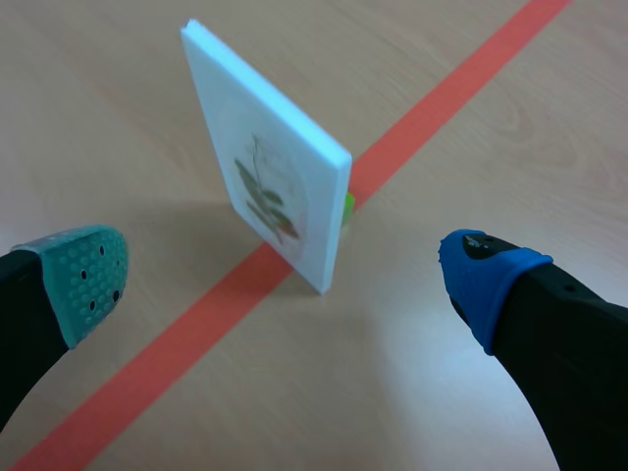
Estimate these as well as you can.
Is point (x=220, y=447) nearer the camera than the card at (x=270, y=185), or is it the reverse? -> the card at (x=270, y=185)
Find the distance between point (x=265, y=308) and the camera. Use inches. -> 7.0in
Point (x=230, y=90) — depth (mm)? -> 105mm
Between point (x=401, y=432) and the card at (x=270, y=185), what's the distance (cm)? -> 11.4cm
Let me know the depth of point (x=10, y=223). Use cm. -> 19.3cm
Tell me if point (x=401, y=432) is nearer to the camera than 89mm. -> no
